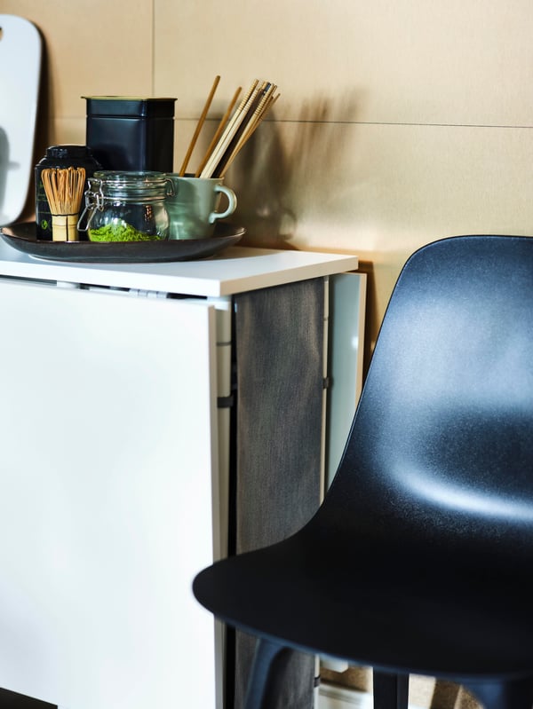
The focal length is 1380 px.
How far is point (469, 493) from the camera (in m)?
1.705
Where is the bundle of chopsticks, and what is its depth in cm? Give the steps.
Position in the image: (232, 128)
Edges: (194, 176), (267, 82)
Size in pixels = sqrt((267 - 194)**2 + (176 - 82)**2) = 119 px
Real size ~ 16.7 cm
Depth = focal length * real size / size in pixels = 1380 * 16.7 / 119 = 193.7 cm
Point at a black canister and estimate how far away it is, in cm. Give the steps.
Position in the image: (59, 161)
Edges: (37, 238), (76, 145)
Size in pixels = sqrt((76 - 37)**2 + (238 - 145)**2) = 101 px
Real size ~ 13.9 cm
Depth = focal length * real size / size in pixels = 1380 * 13.9 / 101 = 189.9 cm
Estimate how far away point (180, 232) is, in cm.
193.9
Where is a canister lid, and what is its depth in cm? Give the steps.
Position in the image: (130, 106)
Edges: (87, 105), (173, 107)
Size in pixels = sqrt((173 - 87)**2 + (107 - 105)**2) = 86 px
Real size ~ 12.2 cm
Depth = focal length * real size / size in pixels = 1380 * 12.2 / 86 = 195.8 cm
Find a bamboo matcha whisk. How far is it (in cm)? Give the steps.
Position in the image: (64, 200)
Edges: (63, 168), (65, 240)
Size in pixels = sqrt((65 - 63)**2 + (240 - 168)**2) = 72 px
Real size ~ 10.0 cm
Depth = focal length * real size / size in pixels = 1380 * 10.0 / 72 = 191.7 cm
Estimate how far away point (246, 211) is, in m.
2.092
